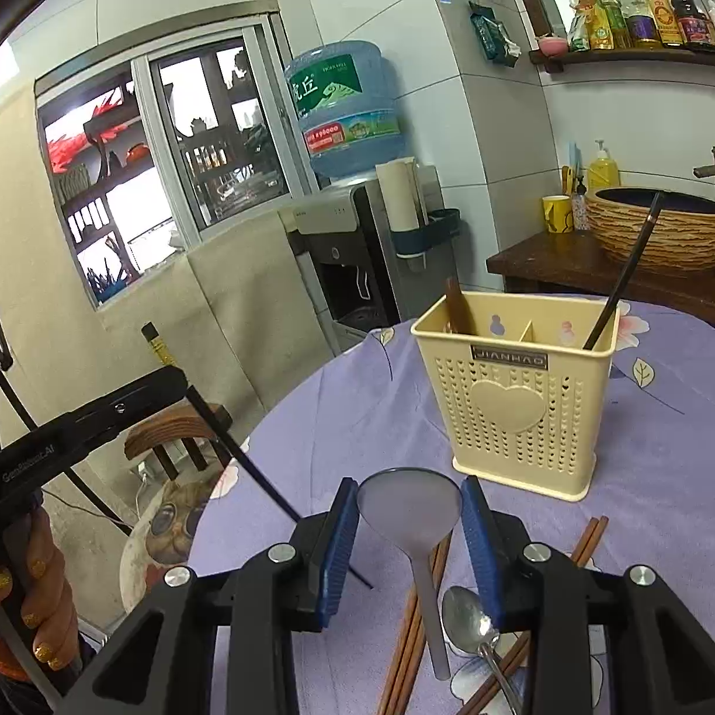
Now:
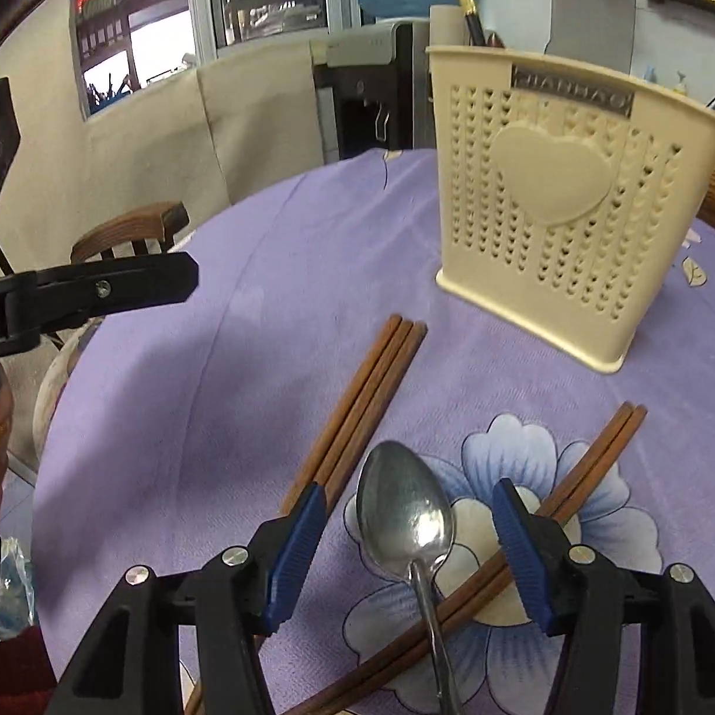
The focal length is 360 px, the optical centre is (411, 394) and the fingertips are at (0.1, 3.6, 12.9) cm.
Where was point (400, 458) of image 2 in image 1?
[461, 593]
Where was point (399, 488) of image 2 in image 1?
[464, 609]
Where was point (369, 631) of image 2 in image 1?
[465, 686]
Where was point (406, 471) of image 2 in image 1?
[465, 599]
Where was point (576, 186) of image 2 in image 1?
[526, 411]
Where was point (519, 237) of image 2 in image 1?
[500, 439]
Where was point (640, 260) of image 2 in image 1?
[575, 440]
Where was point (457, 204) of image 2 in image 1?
[455, 423]
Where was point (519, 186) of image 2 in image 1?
[492, 414]
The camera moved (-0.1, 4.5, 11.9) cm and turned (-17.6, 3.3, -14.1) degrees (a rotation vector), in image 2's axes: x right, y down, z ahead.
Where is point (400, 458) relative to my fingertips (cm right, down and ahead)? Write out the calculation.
Match in image 1: (461, 593)
Lens distortion: too large to triangulate
Depth by eye ≈ 15.2 cm
Right of the camera = (x − centre x) × depth ÷ focal length = (400 − 411) × 15.2 ÷ 360 = -0.5 cm
Down from the camera = (y − centre y) × depth ÷ focal length = (458 − 394) × 15.2 ÷ 360 = 2.7 cm
Offset = (right, down, depth) − fingertips = (-0.5, 2.7, 15.2) − (0.1, 3.6, 12.9) = (-0.6, -0.9, 2.3) cm
Is that point where the fingertips would close? no
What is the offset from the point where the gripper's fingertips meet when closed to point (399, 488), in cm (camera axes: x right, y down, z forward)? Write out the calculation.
Match in image 1: (464, 609)
Lens distortion: too large to triangulate
Depth by eye ≈ 14.2 cm
Right of the camera = (x − centre x) × depth ÷ focal length = (399 − 411) × 14.2 ÷ 360 = -0.5 cm
Down from the camera = (y − centre y) × depth ÷ focal length = (488 − 394) × 14.2 ÷ 360 = 3.7 cm
Offset = (right, down, depth) − fingertips = (-0.5, 3.7, 14.2) − (0.1, 3.6, 12.9) = (-0.6, 0.1, 1.3) cm
Is that point where the fingertips would close? maybe
